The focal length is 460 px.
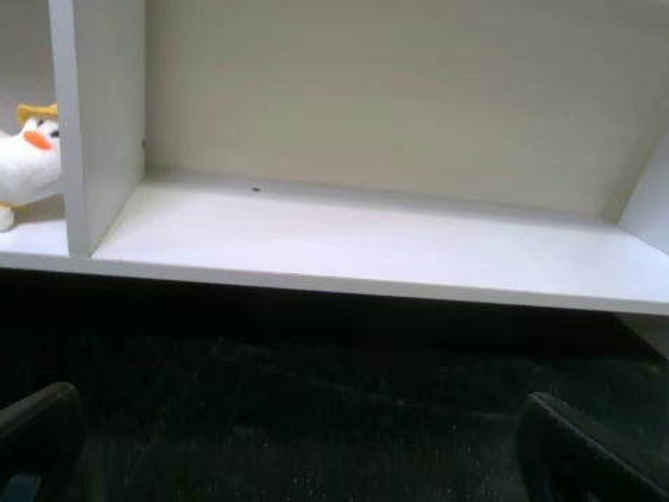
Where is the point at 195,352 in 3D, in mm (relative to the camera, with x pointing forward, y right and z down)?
(363, -113, 82)

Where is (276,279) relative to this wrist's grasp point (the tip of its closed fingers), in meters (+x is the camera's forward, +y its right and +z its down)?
(0.217, -0.033, -0.012)

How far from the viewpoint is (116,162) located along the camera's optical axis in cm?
34.1

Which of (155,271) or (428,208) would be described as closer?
(155,271)

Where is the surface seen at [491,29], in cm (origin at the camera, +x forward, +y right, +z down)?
(45.7, 15.2, -21.5)

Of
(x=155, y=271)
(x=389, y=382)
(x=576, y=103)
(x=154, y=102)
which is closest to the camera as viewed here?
(x=155, y=271)

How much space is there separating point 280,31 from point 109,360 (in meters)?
0.330

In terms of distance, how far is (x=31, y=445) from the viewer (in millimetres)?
74

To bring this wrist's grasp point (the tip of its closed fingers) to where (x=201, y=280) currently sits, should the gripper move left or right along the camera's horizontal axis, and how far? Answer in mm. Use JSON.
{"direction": "left", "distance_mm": 84}

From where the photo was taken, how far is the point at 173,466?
26.7 cm

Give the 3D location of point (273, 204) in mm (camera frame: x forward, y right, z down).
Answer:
(427, -58, -44)

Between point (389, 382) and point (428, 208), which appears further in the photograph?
point (428, 208)

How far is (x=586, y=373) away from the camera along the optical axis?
0.431 meters

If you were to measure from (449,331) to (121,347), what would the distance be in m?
0.300

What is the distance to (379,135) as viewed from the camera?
488mm

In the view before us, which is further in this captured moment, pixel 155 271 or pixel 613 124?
pixel 613 124

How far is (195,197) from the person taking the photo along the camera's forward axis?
41.4 centimetres

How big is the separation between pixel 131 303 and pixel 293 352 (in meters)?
0.159

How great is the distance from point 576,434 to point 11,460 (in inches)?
3.74

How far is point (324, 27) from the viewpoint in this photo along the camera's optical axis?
0.434 metres

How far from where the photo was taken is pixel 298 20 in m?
0.428

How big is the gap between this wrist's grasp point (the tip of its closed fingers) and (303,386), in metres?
0.262

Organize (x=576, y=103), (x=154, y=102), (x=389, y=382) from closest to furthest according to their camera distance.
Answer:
(x=389, y=382)
(x=154, y=102)
(x=576, y=103)

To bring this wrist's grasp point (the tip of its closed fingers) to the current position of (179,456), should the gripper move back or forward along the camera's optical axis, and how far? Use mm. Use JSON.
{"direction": "forward", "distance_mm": 175}

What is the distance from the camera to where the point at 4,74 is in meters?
0.396

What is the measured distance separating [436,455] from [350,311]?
174 mm

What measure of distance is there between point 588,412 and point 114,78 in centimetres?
45.1
